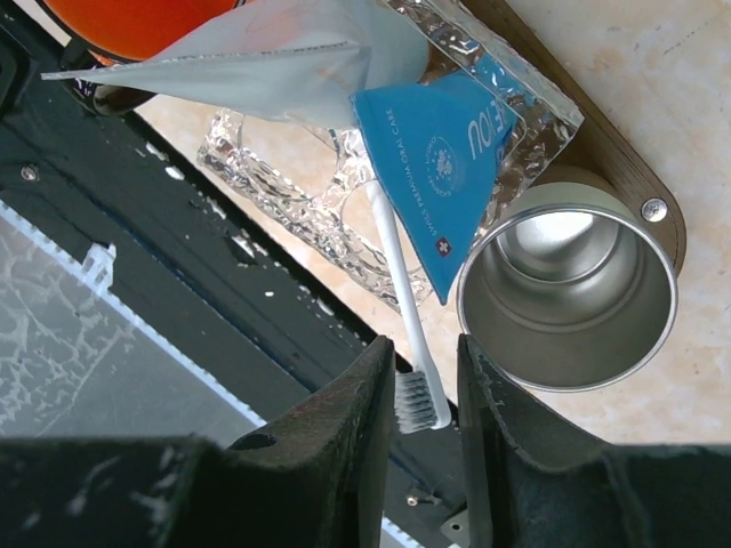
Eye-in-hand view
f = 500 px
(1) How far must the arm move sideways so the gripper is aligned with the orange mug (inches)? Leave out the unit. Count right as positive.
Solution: -4
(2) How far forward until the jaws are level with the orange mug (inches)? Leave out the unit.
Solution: 4
